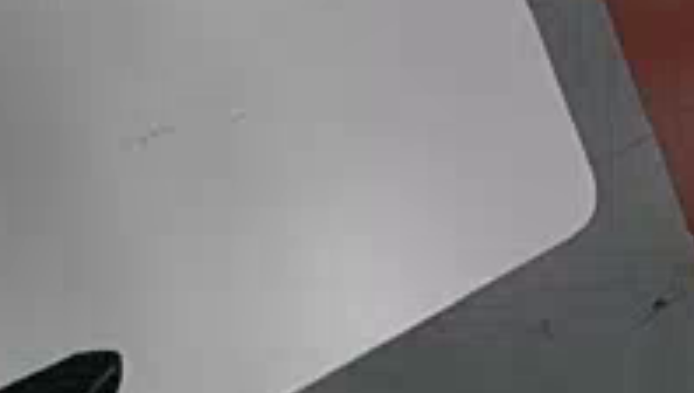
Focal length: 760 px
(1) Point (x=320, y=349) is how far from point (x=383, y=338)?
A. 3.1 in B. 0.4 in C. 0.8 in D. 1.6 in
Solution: D. 1.6 in
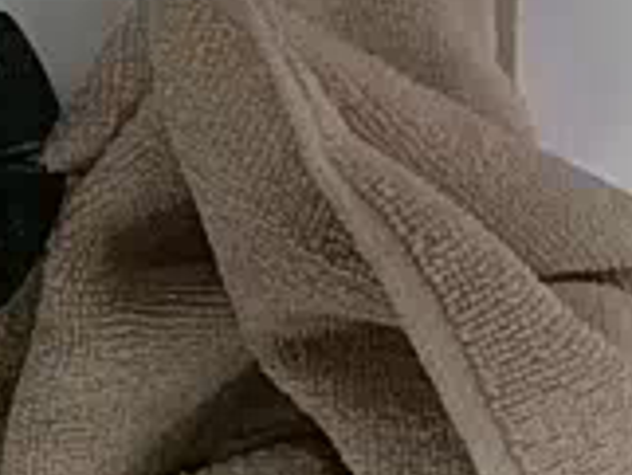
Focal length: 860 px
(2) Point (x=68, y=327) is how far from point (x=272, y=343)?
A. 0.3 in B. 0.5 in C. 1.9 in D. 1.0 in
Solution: C. 1.9 in
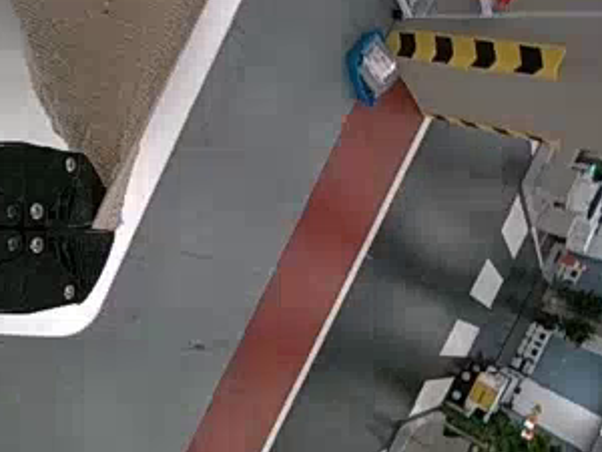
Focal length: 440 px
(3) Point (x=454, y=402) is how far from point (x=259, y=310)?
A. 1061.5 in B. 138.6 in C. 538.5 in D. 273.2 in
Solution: D. 273.2 in
